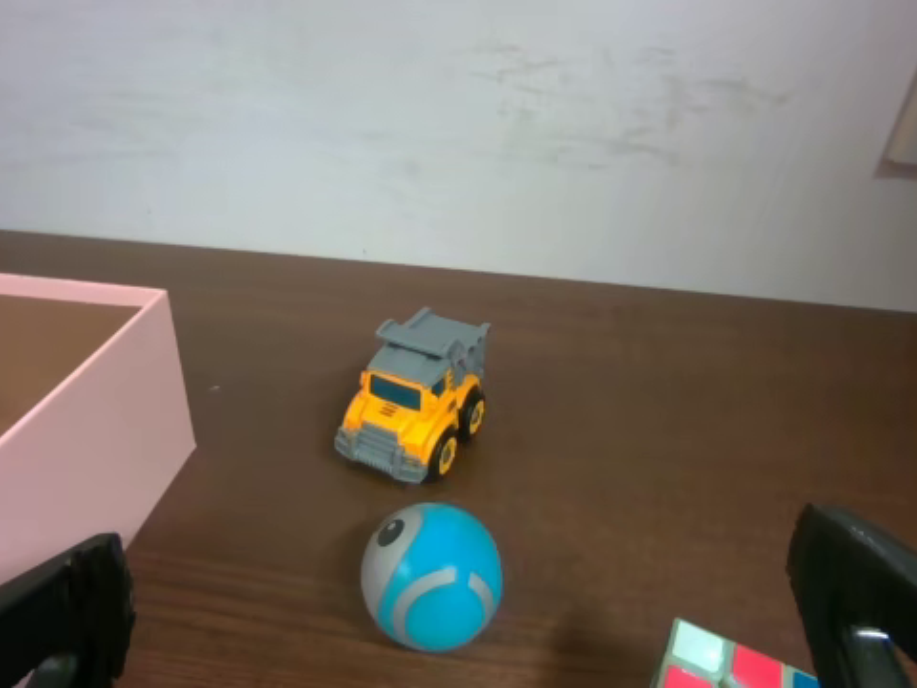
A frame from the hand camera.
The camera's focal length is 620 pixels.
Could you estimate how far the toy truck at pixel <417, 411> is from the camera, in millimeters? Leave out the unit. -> 337
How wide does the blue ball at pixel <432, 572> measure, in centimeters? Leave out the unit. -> 5.6
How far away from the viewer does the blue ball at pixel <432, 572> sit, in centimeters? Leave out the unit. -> 23.7
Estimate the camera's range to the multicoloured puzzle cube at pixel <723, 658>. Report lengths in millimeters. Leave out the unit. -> 207
